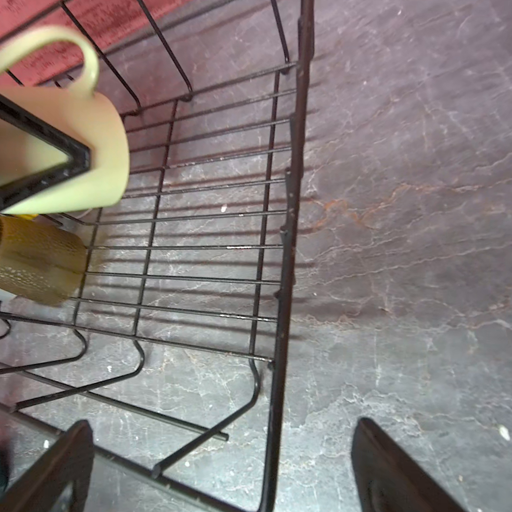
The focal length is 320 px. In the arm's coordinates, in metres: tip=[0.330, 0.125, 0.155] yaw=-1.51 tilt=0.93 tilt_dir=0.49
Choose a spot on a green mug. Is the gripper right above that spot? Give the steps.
Green mug: pixel (90, 132)
Spot straight below the gripper: (322, 410)
Error right in the image ≈ -0.109 m
Error up in the image ≈ 0.164 m
Image right, in the arm's axes = (cos(yaw), sin(yaw)) = (cos(-1.51), sin(-1.51)) = (0.061, -0.998)
Image up, in the arm's axes = (-sin(yaw), cos(yaw)) = (0.998, 0.061)
Move = error right × image right + error up × image up = -0.109 × (0.061, -0.998) + 0.164 × (0.998, 0.061) = (0.157, 0.119) m
Goal = tip + move = (0.330, 0.125) + (0.157, 0.119) = (0.487, 0.244) m
Length of the move = √(0.157² + 0.119²) = 0.197 m
Lined up (within 0.02 m)? 0.197 ≥ 0.02, so no
